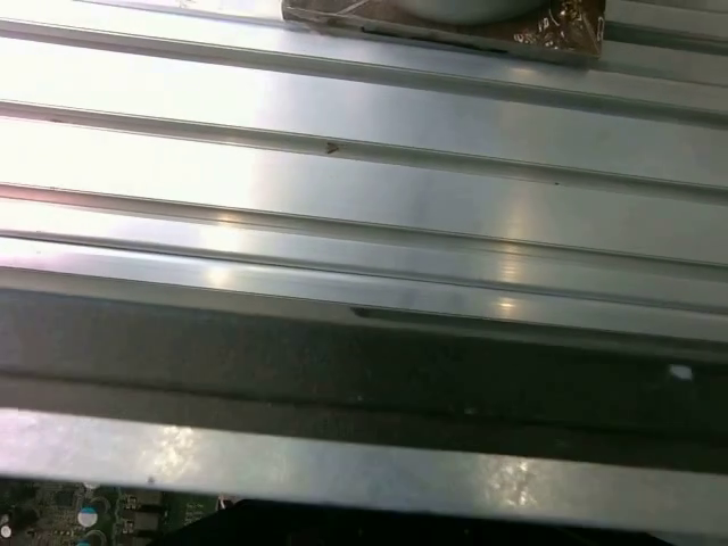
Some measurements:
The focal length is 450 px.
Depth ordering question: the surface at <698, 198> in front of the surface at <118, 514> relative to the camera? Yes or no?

no

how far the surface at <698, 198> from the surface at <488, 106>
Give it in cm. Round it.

12cm or so.

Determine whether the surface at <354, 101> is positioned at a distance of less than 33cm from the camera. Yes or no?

yes

